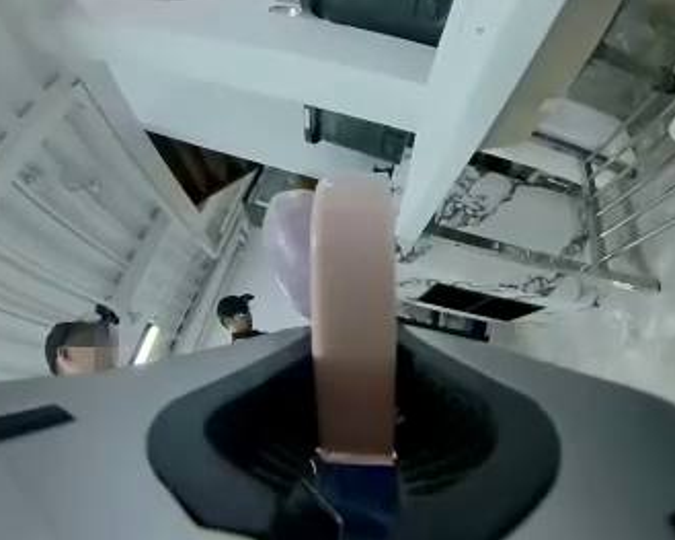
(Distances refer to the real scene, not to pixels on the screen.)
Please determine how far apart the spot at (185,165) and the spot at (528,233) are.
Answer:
roughly 10.0 feet
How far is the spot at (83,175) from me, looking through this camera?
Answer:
Depth: 6.4 feet.
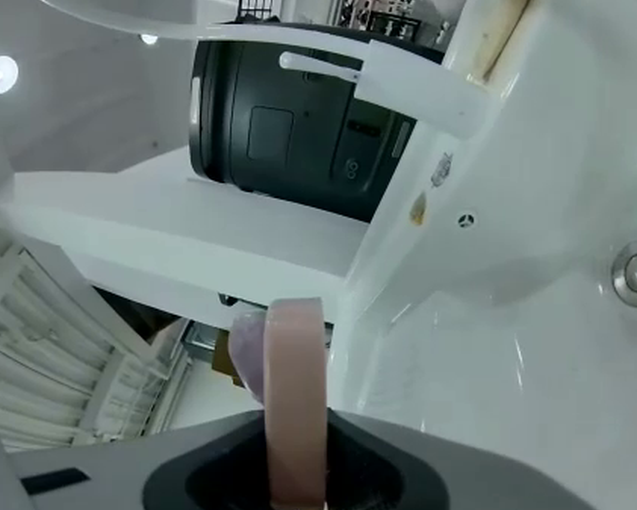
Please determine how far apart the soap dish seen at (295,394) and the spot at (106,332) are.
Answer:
roughly 9.0 feet
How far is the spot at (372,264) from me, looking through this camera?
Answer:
Depth: 1.3 feet.
